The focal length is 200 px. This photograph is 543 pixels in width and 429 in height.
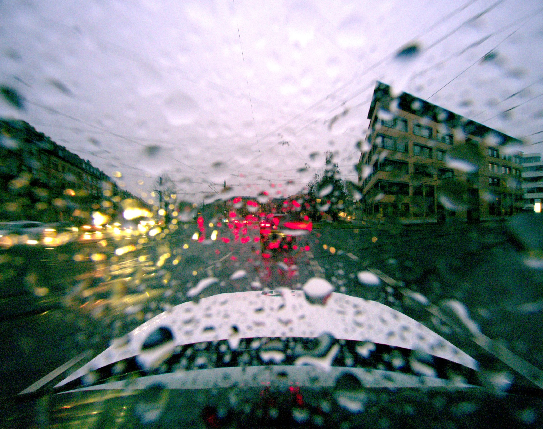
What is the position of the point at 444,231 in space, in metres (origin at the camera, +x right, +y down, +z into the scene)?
(13.61, 1.44, 16.39)

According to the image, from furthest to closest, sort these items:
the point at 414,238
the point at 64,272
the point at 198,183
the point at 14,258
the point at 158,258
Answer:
the point at 158,258 → the point at 198,183 → the point at 414,238 → the point at 14,258 → the point at 64,272

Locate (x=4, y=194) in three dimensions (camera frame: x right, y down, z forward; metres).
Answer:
(-39.77, -2.76, 29.88)

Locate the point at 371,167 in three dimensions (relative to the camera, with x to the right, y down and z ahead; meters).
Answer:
(17.88, -8.42, 37.63)

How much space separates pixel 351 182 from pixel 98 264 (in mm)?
27515

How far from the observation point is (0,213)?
29.4m

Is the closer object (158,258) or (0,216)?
(158,258)

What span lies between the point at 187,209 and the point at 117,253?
67.9 ft

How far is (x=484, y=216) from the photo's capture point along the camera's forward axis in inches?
1817

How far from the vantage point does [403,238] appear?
1220 cm

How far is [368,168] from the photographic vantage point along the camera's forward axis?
43.8m

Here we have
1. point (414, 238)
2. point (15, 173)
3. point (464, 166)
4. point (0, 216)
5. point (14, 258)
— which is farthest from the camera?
point (464, 166)

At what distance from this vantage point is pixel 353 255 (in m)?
7.39

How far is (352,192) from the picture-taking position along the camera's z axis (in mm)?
29368

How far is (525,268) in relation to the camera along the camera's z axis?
17.9 feet

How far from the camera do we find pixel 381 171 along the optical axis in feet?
101

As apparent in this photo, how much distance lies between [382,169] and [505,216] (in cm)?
4713

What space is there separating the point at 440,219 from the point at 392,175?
52.1 ft

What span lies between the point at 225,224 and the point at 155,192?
1199 cm

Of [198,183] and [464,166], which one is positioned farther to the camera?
[464,166]

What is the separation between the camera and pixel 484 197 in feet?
152

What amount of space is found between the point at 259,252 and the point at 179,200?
22.6m
